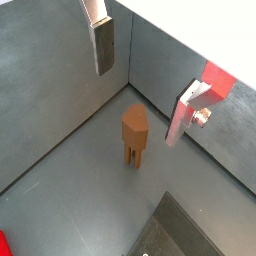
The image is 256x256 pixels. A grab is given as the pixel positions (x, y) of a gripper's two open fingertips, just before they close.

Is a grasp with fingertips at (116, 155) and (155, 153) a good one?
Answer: No

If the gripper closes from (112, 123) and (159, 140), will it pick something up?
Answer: Yes

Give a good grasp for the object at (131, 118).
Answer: [[115, 131], [152, 135]]

